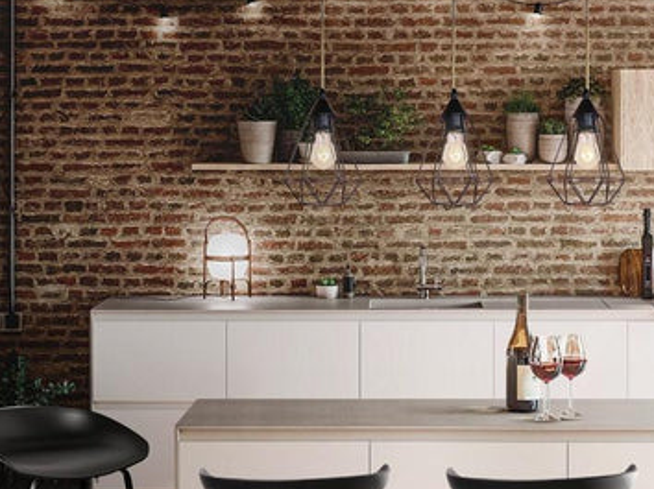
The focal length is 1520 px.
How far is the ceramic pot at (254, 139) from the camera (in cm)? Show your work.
Endpoints: (257, 120), (257, 164)
True size ≈ 24.4 cm
Size in pixels = 164 - 120 = 44 px
Distance from the camera = focal length * true size / size in pixels = 1520 * 24.4 / 44 = 842.9 cm
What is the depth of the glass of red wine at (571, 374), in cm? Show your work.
Endpoints: (575, 334), (570, 419)
True size ≈ 26.7 cm
Size in pixels = sqrt((575 - 570)^2 + (419 - 334)^2) = 85 px
Distance from the camera = focal length * true size / size in pixels = 1520 * 26.7 / 85 = 477.5 cm
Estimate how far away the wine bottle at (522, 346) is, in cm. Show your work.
Endpoints: (523, 292), (523, 413)
True size ≈ 39.8 cm
Size in pixels = 413 - 292 = 121 px
Distance from the camera = focal length * true size / size in pixels = 1520 * 39.8 / 121 = 500.0 cm
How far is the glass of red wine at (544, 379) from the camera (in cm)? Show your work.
Endpoints: (543, 336), (548, 421)
True size ≈ 26.6 cm
Size in pixels = sqrt((548 - 543)^2 + (421 - 336)^2) = 85 px
Distance from the camera = focal length * true size / size in pixels = 1520 * 26.6 / 85 = 475.7 cm
